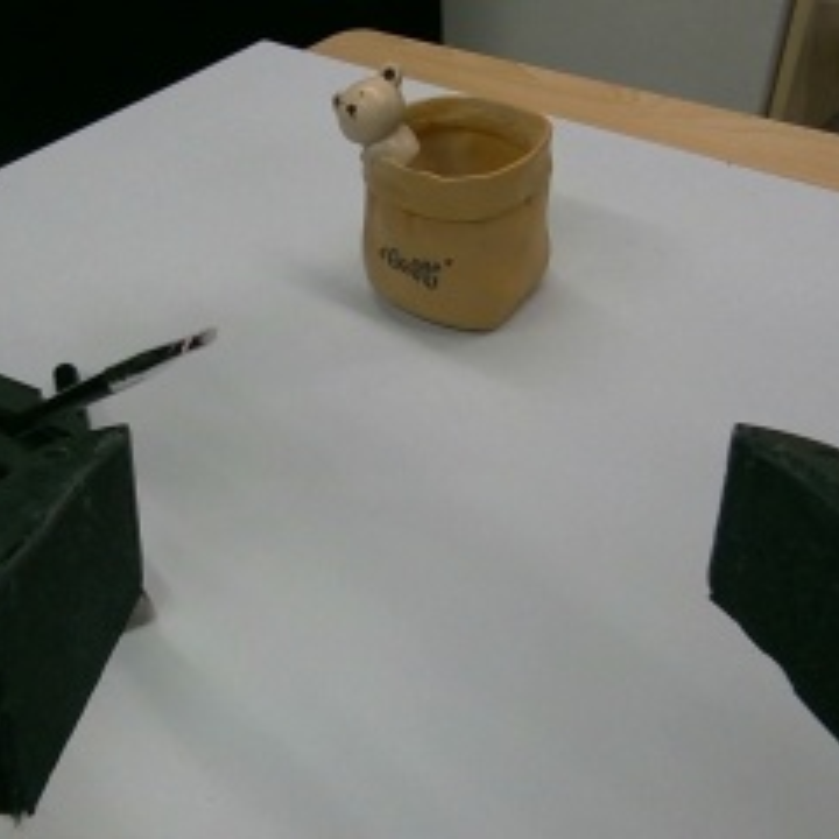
(1) Measure the width of the tan cup from the image. Answer in a sentence.
Solution: To fit around the tan cup, the fingers should spread 0.074m.
(2) Need depth of the tan cup from the camera. Answer in a sentence.
Solution: The tan cup appears at a camera distance of 0.291m.
